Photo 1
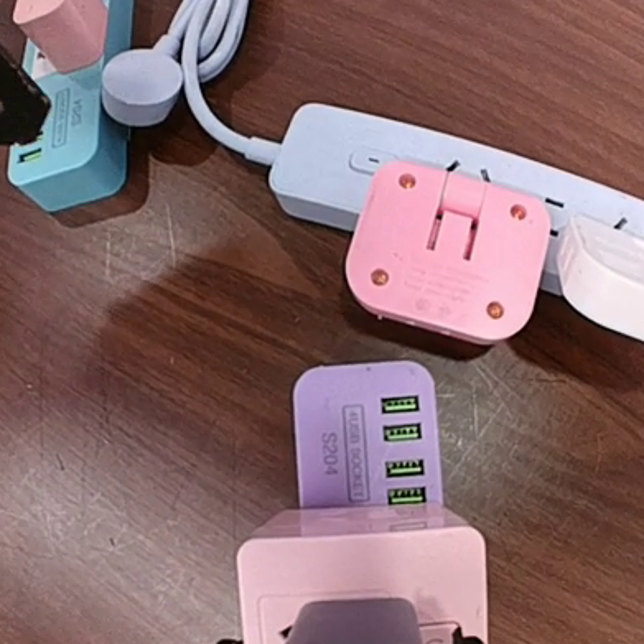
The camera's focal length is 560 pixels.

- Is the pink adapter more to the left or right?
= right
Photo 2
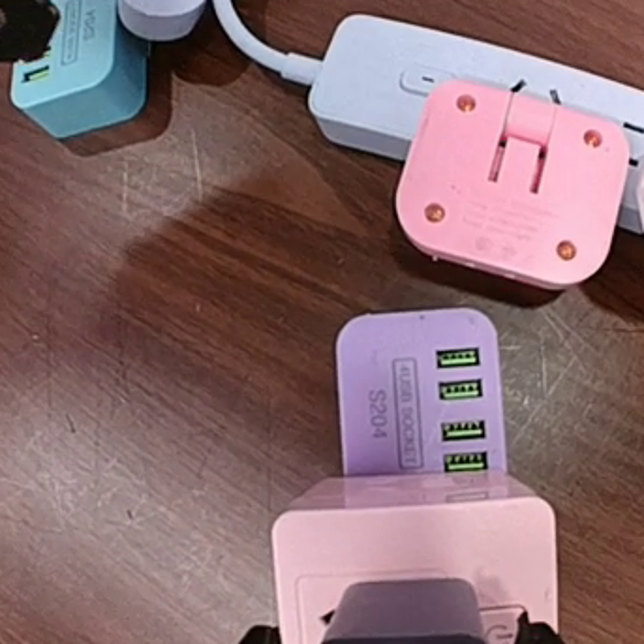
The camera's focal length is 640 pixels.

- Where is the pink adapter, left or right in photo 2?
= right
